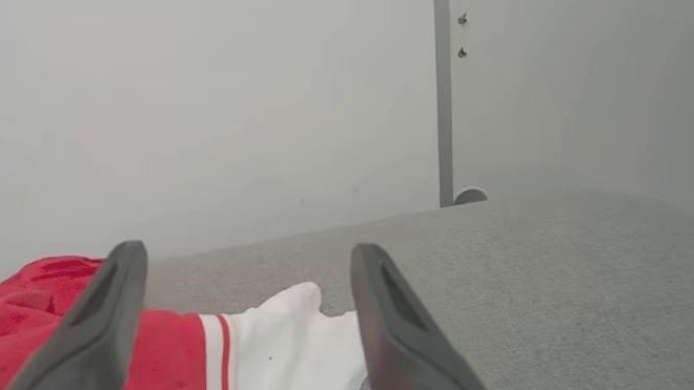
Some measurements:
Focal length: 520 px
Find which of the sleeve seen at (285, 377) and pixel (467, 195) lies farther from the camera. Answer in a sentence. Pixel (467, 195) is further.
Find which of pixel (548, 242) and pixel (186, 178) lies farther from the camera. Answer in a sentence. Pixel (186, 178) is further.
Find which of pixel (577, 311) and pixel (35, 41) lies farther from the camera. Answer in a sentence. Pixel (35, 41) is further.
Find which of pixel (525, 61) and pixel (440, 288) lies farther from the camera. Answer in a sentence. Pixel (525, 61) is further.
Between pixel (35, 41) and the sleeve seen at (285, 377), what's the distance? Tell me briefly. Roughly 41.1cm in a straight line.
